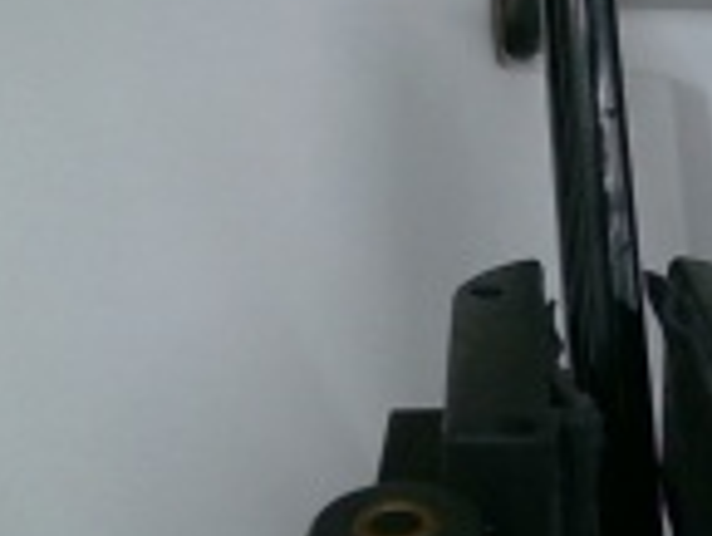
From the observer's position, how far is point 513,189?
0.161m

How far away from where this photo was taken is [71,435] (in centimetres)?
14.8

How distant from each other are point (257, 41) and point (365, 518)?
10.9 centimetres

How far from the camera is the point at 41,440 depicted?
14.8 cm

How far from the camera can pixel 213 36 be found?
6.53 inches

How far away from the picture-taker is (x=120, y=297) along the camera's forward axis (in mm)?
154

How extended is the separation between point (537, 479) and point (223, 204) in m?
0.094

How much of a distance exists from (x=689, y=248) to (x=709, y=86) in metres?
0.029

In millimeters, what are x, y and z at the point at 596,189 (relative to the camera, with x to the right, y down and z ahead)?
(22, -7, 95)

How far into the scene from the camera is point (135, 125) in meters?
0.161

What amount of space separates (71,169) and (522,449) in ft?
0.343

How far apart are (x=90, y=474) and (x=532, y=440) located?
89mm

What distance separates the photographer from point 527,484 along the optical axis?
0.238 feet

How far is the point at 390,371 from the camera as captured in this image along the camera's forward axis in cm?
15.1

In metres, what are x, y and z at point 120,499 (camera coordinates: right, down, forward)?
(-0.030, 0.030, 0.145)

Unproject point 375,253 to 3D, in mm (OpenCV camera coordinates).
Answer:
(3, -2, 156)

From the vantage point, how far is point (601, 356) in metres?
0.092

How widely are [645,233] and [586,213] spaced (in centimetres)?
7.4
